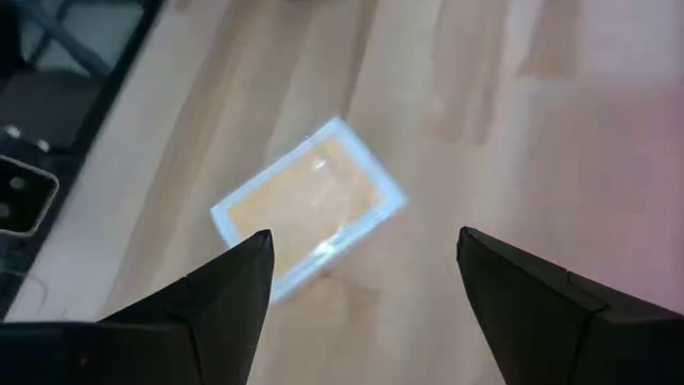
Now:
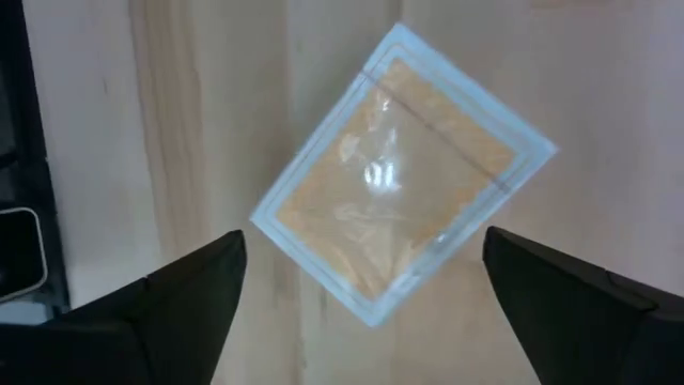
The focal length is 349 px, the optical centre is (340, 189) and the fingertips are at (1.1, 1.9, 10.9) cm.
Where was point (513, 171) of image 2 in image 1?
[383, 206]
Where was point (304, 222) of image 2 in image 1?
[244, 218]
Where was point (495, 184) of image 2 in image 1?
[371, 212]
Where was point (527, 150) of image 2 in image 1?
[392, 196]
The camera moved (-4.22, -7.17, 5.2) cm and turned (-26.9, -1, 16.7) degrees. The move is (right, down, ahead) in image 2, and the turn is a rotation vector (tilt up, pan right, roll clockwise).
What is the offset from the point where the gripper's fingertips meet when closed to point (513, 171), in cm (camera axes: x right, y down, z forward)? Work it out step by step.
In image 1: (383, 206)
Lens distortion: small
With the camera's turn undone = (383, 206) rotated by (26.9, 1, -16.7) degrees = (372, 19)
Shift in y = 19 - 171 = -152 px
Pixels from centre = 19 - 189 = -170 px
Depth = (focal length * move down - pixels from centre * move ahead) / shift = (349 * (-7.17) - (-170) * 5.2) / (-152) = (-2502.33 - (-884)) / (-152) = -1618.33 / (-152) = 10.6 cm
Right of the camera = (x - centre x) * depth / focal length = (513 - 340) * 10.6 / 349 = 5.3 cm
Down from the camera = (y - centre y) * depth / focal length = (171 - 189) * 10.6 / 349 = -0.5 cm
Offset = (right, down, depth) - fingertips = (5.3, -0.5, 10.6) - (1.1, 1.9, 10.9) = (4.2, -2.4, -0.3) cm
Between the fingers? no
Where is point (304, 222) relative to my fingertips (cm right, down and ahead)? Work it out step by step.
In image 1: (244, 218)
Lens distortion: small
With the camera's turn undone = (244, 218) rotated by (26.9, 1, -16.7) degrees = (234, 78)
Shift in y = 78 - 222 = -144 px
Pixels from centre = 78 - 189 = -111 px
Depth = (focal length * move down - pixels from centre * move ahead) / shift = (349 * (-7.17) - (-111) * 5.2) / (-144) = (-2502.33 - (-577.2)) / (-144) = -1925.13 / (-144) = 13.4 cm
Right of the camera = (x - centre x) * depth / focal length = (304 - 340) * 13.4 / 349 = -1.4 cm
Down from the camera = (y - centre y) * depth / focal length = (222 - 189) * 13.4 / 349 = 1.3 cm
Offset = (right, down, depth) - fingertips = (-1.4, 1.3, 13.4) - (1.1, 1.9, 10.9) = (-2.5, -0.6, 2.5) cm
Between the fingers? no
